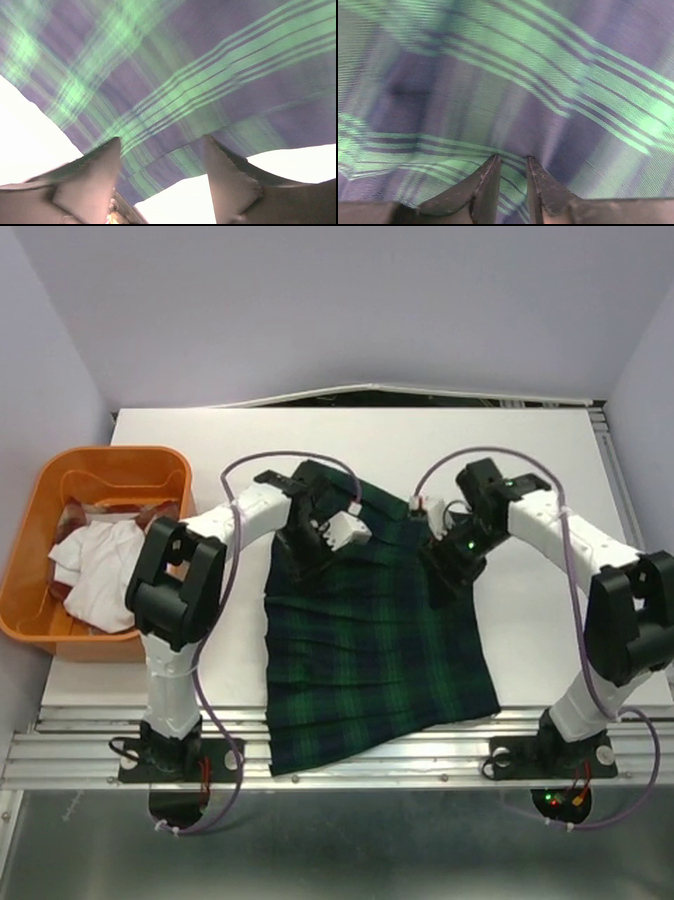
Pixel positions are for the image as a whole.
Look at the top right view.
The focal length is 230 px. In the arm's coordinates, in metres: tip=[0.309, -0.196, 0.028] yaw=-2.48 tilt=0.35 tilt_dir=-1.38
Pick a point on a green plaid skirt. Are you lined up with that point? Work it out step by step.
Green plaid skirt: pixel (578, 79)
Where the gripper would land: (512, 160)
Error right in the picture ~ 0.041 m
Error up in the picture ~ 0.049 m
Picture right, in the arm's axes = (cos(yaw), sin(yaw)) = (cos(-2.48), sin(-2.48)) = (-0.789, -0.614)
Picture up, in the arm's axes = (-sin(yaw), cos(yaw)) = (0.614, -0.789)
Move = error right * picture right + error up * picture up = 0.041 * (-0.789, -0.614) + 0.049 * (0.614, -0.789) = (-0.002, -0.064) m
Target = tip + move = (0.309, -0.196) + (-0.002, -0.064) = (0.307, -0.260) m
Length of the move = sqrt((-0.002)**2 + (-0.064)**2) = 0.064 m
Lined up (within 0.02 m)? 0.064 >= 0.02, so no
